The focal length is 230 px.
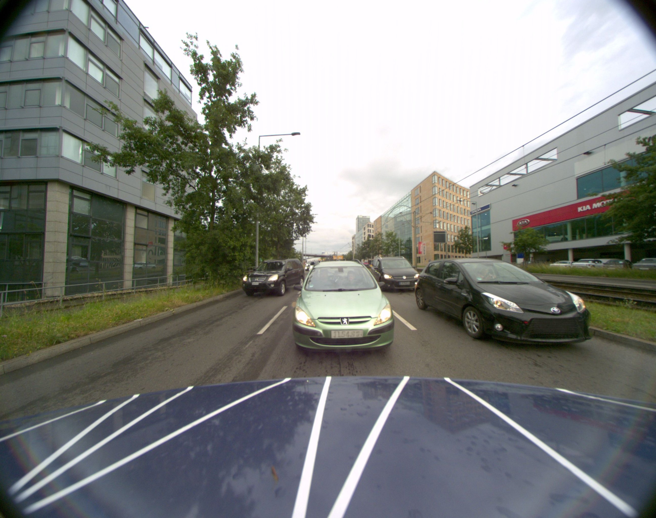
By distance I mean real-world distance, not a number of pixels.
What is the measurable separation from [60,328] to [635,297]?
1795 centimetres

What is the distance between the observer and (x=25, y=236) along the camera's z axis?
16.2 m

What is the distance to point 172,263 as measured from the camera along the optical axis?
83.6 feet

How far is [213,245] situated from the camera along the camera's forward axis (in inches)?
441

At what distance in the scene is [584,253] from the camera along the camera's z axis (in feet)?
136

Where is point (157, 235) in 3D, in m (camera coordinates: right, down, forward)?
(-17.62, -2.73, 23.66)

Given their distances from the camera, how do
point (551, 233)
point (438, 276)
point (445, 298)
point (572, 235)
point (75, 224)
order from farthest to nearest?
point (551, 233), point (572, 235), point (75, 224), point (438, 276), point (445, 298)

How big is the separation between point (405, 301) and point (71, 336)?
360 inches

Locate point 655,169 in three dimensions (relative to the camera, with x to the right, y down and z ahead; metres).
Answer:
(21.79, -6.18, 15.40)

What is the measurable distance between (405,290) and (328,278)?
5.35 metres

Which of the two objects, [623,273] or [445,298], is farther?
[623,273]

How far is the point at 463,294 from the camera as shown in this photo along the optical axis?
4.60 m

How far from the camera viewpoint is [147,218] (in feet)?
74.0

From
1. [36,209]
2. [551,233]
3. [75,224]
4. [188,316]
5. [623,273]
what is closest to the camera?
[188,316]

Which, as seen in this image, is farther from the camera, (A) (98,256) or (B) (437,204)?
(B) (437,204)

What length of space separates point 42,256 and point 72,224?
261cm

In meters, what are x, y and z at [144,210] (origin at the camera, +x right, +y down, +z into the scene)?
(-17.53, -4.90, 21.91)

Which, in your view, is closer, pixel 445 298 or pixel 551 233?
pixel 445 298

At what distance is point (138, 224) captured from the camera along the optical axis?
22.5m

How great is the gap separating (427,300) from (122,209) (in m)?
25.1

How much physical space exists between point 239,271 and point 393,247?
69.5 meters

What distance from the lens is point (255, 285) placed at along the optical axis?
964 centimetres

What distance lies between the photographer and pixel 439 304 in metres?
5.37
